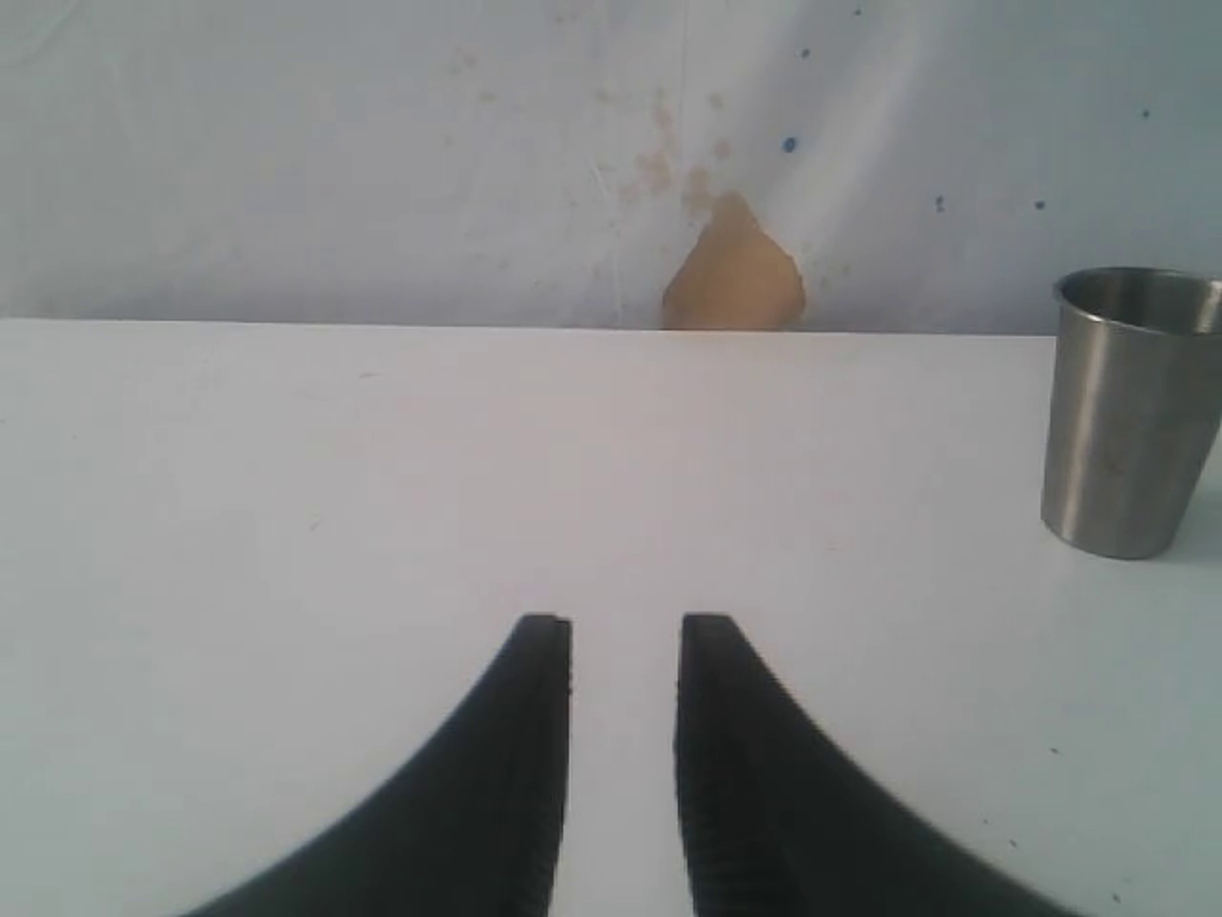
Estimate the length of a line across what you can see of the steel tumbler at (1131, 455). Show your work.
True span: about 14.1 cm
Edges: (1125, 559), (1143, 267)
Apparent span = sqrt((1143 - 1125)^2 + (559 - 267)^2) = 293 px
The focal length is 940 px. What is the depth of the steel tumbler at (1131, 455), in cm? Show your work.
Depth = focal length * true span / apparent span = 940 * 14.1 / 293 = 45.2 cm
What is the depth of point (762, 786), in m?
0.078
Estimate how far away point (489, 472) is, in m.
0.537
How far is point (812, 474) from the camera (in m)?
0.528
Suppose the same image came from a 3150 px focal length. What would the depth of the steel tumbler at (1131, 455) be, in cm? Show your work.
Depth = focal length * true span / apparent span = 3150 * 14.1 / 293 = 151.6 cm
